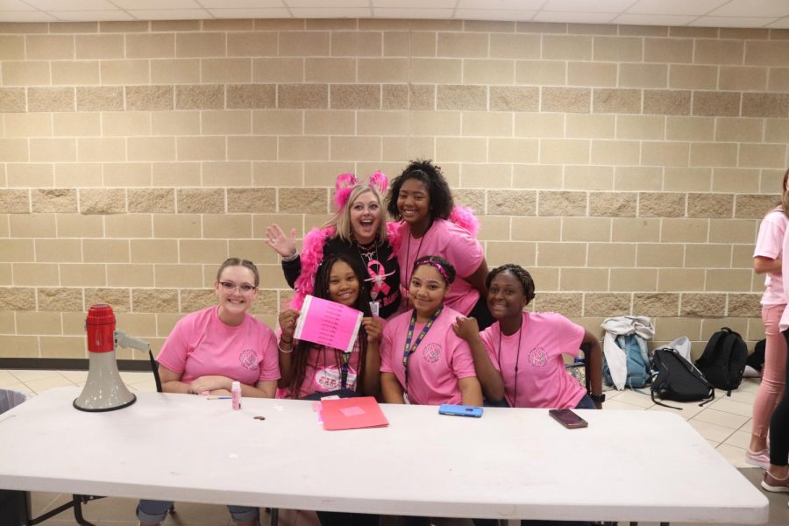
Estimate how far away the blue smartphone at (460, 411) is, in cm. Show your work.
Edges: (438, 409), (483, 412)
True size parallel to the image plane ≈ 14.4 cm
Size in pixels = √((483 − 438)² + (412 − 409)²) = 45 px
Focal length ≈ 550 px
Depth = focal length × true size ÷ size in pixels = 550 × 14.4 ÷ 45 = 176.0 cm
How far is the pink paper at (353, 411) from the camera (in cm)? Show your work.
Edges: (319, 416), (383, 412)
True size parallel to the image plane ≈ 19.9 cm
Size in pixels = √((383 − 319)² + (416 − 412)²) = 64 px
Depth = focal length × true size ÷ size in pixels = 550 × 19.9 ÷ 64 = 171.0 cm
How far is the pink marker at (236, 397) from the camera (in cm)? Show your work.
Edges: (236, 380), (235, 410)
True size parallel to the image plane ≈ 9.6 cm
Size in pixels = √((236 − 235)² + (410 − 380)²) = 30 px
Depth = focal length × true size ÷ size in pixels = 550 × 9.6 ÷ 30 = 176.0 cm
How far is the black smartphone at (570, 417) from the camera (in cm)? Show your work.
Edges: (548, 411), (587, 426)
True size parallel to the image plane ≈ 12.7 cm
Size in pixels = √((587 − 548)² + (426 − 411)²) = 42 px
Depth = focal length × true size ÷ size in pixels = 550 × 12.7 ÷ 42 = 166.3 cm
